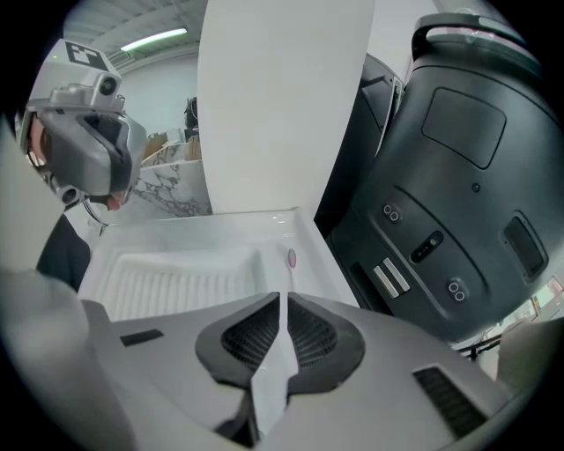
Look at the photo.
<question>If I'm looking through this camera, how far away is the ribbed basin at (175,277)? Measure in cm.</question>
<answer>Depth: 19.1 centimeters.</answer>
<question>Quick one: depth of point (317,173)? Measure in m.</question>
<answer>0.248 meters or so.</answer>
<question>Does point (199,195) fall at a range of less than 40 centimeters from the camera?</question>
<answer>No.</answer>
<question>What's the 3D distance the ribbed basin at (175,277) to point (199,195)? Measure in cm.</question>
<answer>Roughly 42.8 centimeters.</answer>
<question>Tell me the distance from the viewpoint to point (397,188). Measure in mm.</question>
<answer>Point (397,188) sits about 253 millimeters away.</answer>
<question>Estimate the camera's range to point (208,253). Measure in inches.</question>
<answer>About 8.6 inches.</answer>
